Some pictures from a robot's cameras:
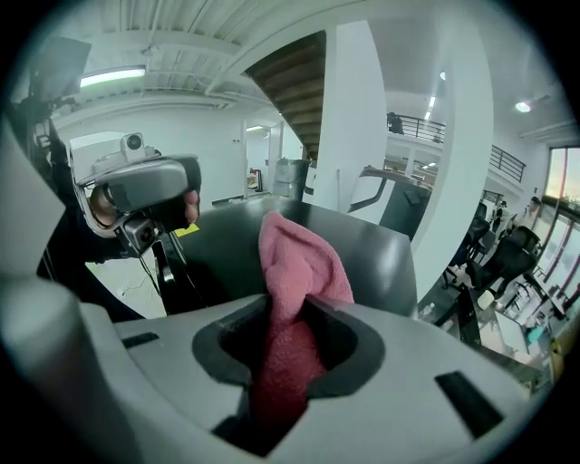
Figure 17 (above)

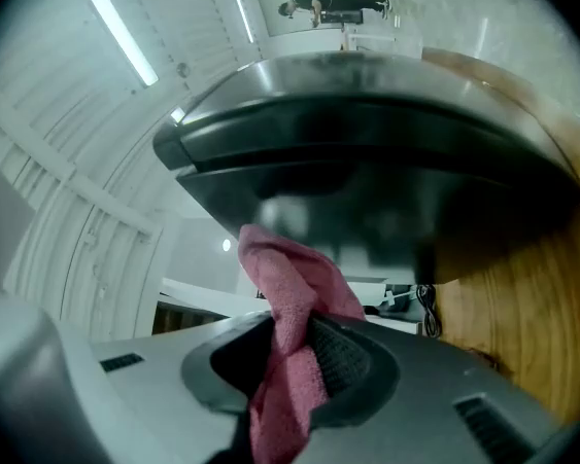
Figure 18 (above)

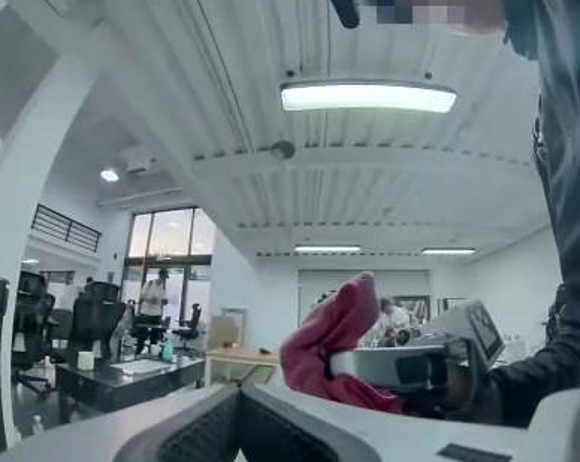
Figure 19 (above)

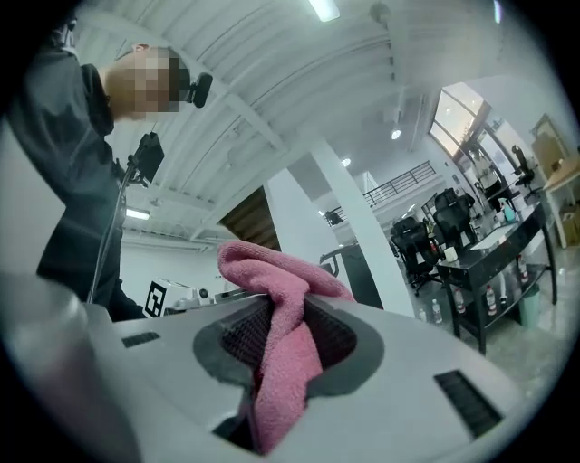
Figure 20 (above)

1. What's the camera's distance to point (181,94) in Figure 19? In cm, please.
168 cm.
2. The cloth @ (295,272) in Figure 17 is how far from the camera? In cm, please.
10 cm.
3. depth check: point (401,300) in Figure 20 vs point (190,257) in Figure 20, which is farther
Point (190,257) in Figure 20.
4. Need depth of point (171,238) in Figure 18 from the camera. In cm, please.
149 cm.
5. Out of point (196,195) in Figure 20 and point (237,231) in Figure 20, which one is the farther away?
Point (237,231) in Figure 20.
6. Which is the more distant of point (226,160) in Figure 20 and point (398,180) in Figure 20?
Point (398,180) in Figure 20.
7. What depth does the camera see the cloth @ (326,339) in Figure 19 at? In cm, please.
16 cm.
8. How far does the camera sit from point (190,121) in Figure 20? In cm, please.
109 cm.
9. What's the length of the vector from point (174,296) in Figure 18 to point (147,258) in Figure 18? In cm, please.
47 cm.
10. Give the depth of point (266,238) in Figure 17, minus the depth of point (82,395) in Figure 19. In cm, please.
-50 cm.
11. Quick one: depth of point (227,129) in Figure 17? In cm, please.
266 cm.
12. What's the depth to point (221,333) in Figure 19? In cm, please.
477 cm.
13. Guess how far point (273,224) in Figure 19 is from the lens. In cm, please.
422 cm.
